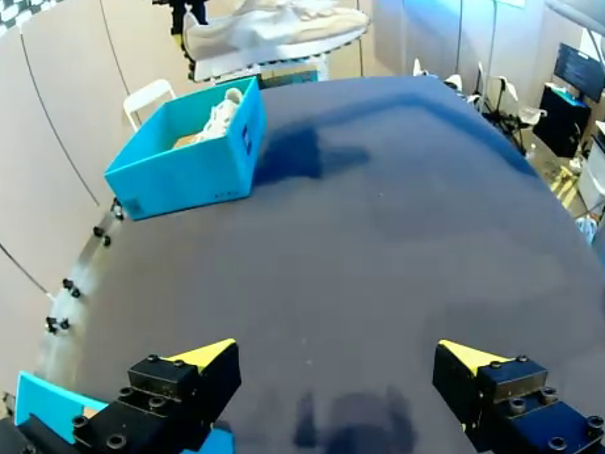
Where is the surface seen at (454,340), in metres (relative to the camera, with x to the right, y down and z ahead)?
(0.185, 0.141, 0.285)

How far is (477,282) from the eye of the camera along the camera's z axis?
0.330 m

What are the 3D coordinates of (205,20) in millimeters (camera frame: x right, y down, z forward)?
(-159, -313, 318)

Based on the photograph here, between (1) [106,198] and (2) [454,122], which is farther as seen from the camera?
(1) [106,198]

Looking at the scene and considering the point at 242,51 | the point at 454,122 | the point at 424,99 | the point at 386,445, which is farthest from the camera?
the point at 424,99

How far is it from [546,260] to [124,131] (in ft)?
9.300

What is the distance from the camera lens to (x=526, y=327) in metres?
0.264

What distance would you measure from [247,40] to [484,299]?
1.614 feet

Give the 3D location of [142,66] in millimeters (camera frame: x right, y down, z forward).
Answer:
(-1484, -1435, 1880)

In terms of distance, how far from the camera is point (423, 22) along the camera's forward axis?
1.533 m

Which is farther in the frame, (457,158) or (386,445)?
(457,158)

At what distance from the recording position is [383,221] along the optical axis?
1.436 feet

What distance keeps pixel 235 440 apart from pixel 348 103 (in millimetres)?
858

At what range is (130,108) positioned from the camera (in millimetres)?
1896

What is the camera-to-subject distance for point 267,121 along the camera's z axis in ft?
2.537

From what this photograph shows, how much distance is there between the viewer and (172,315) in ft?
1.249

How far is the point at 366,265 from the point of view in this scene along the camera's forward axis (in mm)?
386

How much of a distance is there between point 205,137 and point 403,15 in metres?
1.906

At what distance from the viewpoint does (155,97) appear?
78.90 inches

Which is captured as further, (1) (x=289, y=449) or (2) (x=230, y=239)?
(2) (x=230, y=239)

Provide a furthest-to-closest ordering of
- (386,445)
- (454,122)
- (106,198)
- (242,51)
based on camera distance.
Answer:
(106,198) → (454,122) → (242,51) → (386,445)

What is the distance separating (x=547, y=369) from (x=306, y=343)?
0.329 m

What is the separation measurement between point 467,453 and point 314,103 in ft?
2.996
